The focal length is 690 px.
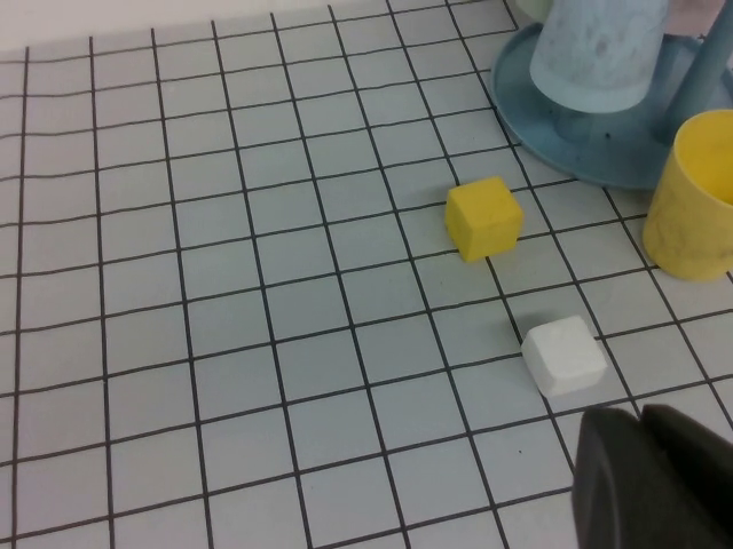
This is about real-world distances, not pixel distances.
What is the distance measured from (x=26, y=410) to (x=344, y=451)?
18.9cm

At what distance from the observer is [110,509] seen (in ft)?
1.261

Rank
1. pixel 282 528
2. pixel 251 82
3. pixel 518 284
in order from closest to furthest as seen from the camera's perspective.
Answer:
1. pixel 282 528
2. pixel 518 284
3. pixel 251 82

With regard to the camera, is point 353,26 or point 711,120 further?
point 353,26

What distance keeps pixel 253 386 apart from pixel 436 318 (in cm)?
12.6

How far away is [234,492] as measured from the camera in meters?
0.391

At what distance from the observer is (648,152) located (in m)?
0.527

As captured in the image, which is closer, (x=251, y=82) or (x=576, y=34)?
(x=576, y=34)

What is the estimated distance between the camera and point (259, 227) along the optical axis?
1.634ft

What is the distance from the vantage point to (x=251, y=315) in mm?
457

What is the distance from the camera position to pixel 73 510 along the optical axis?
0.383m

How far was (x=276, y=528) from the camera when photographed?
38.1cm

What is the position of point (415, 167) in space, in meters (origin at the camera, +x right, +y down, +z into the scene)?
(0.034, -0.088, 0.535)

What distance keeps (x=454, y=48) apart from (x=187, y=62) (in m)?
0.231

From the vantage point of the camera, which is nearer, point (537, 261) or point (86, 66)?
point (537, 261)

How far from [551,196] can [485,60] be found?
0.159m

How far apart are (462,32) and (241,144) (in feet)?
0.764

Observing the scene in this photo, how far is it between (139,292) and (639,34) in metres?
0.348

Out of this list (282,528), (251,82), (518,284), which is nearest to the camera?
(282,528)

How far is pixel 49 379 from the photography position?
1.399 ft

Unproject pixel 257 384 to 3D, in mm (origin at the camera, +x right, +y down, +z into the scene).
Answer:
(-70, 64, 428)

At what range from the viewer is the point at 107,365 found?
433mm

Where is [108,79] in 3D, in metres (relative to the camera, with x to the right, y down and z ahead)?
(-0.217, -0.167, 0.581)
